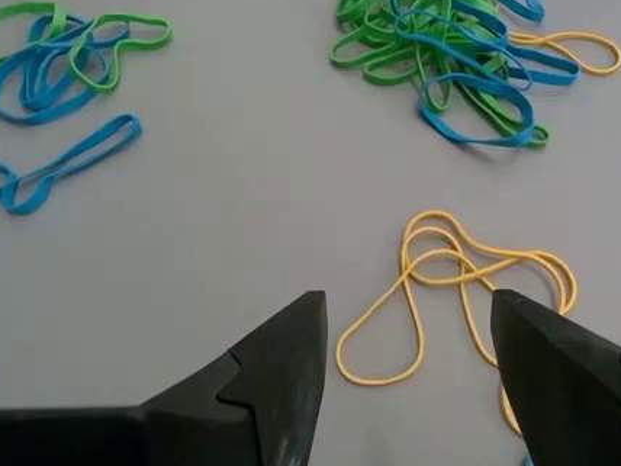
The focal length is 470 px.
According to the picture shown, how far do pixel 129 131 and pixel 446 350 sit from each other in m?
0.206

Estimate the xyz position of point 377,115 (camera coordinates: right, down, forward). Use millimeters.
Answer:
(38, -66, 262)

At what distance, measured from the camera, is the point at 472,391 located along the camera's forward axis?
7.66 inches

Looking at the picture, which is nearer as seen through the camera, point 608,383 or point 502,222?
point 608,383

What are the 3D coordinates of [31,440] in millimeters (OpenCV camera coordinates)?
(-20, 15, 37)

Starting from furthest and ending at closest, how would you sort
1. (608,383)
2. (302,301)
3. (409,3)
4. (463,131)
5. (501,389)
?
(409,3)
(463,131)
(501,389)
(302,301)
(608,383)

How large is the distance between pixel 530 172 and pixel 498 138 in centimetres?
2.5

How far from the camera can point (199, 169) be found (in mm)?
260

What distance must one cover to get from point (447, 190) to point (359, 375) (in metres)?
0.103

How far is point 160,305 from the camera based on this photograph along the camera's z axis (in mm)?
229

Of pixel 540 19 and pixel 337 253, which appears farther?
pixel 540 19

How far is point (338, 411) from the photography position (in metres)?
0.198

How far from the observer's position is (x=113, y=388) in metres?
0.215

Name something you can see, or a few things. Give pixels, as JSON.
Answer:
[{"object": "yellow band", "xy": [438, 278]}]

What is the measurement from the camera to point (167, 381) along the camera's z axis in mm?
213

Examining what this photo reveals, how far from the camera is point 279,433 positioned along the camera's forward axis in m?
0.068

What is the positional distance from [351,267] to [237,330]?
60 mm

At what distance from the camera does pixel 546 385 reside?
0.247 feet
